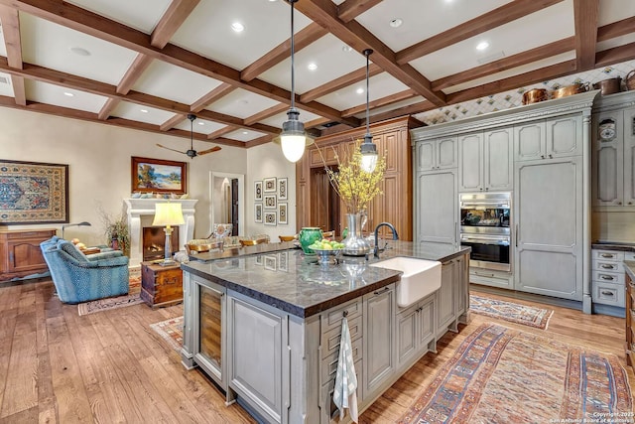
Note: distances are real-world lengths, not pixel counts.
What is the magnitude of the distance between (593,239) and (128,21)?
230 inches

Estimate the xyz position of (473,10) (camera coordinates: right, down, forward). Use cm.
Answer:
(143, -185, 265)

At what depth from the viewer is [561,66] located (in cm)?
369

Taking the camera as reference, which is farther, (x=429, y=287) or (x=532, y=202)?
(x=532, y=202)

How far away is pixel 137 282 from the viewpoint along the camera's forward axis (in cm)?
504

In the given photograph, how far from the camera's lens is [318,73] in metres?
3.95

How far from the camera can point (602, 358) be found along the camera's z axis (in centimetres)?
240

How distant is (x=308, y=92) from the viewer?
15.1 feet

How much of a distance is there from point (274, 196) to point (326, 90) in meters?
3.72

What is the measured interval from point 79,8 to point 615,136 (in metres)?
5.86

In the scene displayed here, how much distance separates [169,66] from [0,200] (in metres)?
3.99

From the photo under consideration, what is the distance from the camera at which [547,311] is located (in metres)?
3.53

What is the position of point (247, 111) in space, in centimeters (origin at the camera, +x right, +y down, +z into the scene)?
(-135, -193, 557)

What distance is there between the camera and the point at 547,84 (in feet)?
13.1

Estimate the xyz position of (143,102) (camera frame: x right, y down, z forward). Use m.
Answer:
(-2.82, -1.77, 4.68)

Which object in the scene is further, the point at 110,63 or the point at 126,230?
the point at 126,230

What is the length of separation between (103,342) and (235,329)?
6.31 feet

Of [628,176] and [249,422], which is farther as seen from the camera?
[628,176]

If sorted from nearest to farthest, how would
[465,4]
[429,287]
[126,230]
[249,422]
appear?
[249,422] → [429,287] → [465,4] → [126,230]

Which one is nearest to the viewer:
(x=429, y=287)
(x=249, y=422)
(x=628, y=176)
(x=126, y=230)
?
(x=249, y=422)

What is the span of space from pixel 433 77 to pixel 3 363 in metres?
5.55

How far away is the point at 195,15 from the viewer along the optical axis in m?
2.73

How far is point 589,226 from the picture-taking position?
11.2ft
